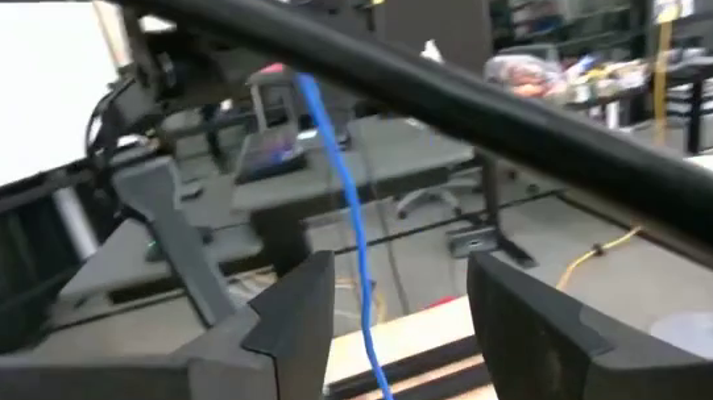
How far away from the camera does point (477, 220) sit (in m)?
2.614

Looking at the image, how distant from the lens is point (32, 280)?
2.363 metres

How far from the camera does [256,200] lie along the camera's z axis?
2.519 ft

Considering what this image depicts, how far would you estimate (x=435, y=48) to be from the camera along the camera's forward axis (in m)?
3.100

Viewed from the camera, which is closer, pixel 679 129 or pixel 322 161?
pixel 322 161

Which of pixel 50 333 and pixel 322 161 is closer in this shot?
pixel 322 161

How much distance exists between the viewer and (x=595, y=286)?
190.2 cm

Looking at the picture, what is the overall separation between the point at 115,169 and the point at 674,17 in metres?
4.420

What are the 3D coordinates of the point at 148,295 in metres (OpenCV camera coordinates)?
(-0.377, 0.173, 0.774)

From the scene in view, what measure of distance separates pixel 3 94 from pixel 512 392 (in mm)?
2813

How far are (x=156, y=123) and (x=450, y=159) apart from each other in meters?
0.525

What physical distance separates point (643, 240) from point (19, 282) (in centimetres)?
330.3

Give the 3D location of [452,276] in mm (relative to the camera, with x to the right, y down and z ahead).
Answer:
(497, 397, 2191)

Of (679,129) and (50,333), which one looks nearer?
(50,333)

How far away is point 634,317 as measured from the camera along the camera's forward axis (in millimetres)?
1662

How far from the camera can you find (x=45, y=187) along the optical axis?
7.722 ft

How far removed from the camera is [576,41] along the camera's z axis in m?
3.512

